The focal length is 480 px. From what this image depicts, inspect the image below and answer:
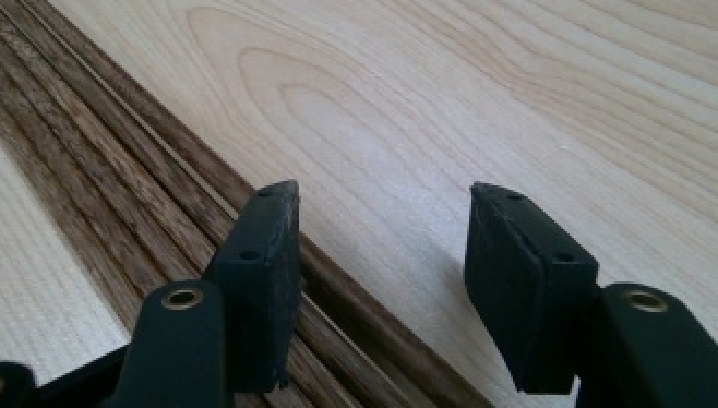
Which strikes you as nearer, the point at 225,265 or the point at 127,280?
the point at 225,265

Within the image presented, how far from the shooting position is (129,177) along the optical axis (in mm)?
126

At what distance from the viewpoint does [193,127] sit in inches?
5.39

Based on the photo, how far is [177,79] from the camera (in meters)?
0.15

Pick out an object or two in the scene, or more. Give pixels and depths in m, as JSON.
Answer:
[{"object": "chopsticks", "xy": [134, 173], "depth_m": 0.126}]

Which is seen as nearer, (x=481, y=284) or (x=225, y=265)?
(x=225, y=265)

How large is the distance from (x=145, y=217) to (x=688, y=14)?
0.17 meters

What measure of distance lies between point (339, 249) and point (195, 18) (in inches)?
3.93

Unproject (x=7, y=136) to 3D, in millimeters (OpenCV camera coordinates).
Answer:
(-104, -20, 136)

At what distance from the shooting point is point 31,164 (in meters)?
0.13

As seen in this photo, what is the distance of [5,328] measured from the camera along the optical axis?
0.360 ft

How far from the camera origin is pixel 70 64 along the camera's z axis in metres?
0.15

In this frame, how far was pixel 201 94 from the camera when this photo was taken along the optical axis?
0.14 m

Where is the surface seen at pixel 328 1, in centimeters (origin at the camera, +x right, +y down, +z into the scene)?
(-1.0, -6.9, 16.1)

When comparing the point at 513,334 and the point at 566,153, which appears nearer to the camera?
the point at 513,334

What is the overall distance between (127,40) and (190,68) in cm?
2.8

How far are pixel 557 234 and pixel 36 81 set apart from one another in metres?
0.16

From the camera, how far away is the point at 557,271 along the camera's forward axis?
7.0cm
